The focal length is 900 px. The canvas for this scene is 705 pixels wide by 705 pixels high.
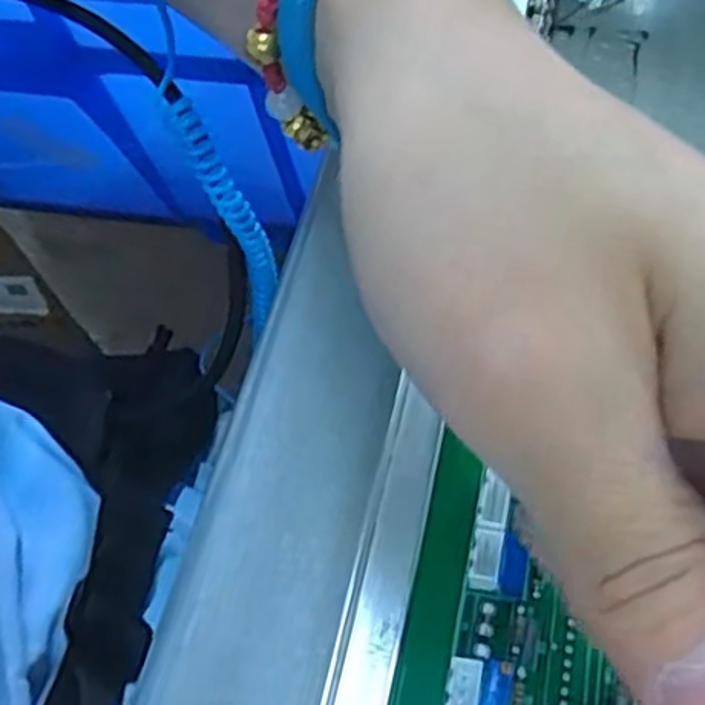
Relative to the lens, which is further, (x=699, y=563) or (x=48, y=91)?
(x=48, y=91)

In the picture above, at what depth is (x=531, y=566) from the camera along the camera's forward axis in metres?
0.19

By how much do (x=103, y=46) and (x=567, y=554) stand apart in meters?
0.38

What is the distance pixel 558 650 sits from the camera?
7.18 inches

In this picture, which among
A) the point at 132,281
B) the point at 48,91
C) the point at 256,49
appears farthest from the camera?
the point at 132,281

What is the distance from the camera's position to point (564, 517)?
107 mm

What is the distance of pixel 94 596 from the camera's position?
0.978 feet

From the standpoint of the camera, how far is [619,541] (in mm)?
106

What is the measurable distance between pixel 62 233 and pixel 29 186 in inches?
12.04

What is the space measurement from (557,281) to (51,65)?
0.39 m

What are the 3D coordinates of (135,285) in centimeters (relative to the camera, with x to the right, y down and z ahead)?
(-20.6, -6.7, 88.6)

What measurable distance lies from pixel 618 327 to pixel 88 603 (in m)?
0.24

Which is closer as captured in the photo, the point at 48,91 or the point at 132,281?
the point at 48,91

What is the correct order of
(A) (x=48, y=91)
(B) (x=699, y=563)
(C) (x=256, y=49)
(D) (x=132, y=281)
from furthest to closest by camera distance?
(D) (x=132, y=281) → (A) (x=48, y=91) → (C) (x=256, y=49) → (B) (x=699, y=563)

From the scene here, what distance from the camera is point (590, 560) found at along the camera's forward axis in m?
0.11

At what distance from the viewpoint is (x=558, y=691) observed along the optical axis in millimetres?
180

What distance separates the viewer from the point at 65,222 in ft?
2.76

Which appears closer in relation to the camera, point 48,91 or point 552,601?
point 552,601

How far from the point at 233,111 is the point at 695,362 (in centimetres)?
36.3

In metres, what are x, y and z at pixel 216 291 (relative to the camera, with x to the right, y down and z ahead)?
(-0.125, -0.059, 0.854)

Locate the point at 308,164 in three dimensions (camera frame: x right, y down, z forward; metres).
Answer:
(-0.022, -0.094, 0.445)

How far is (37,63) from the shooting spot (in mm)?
429

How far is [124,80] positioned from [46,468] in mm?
195
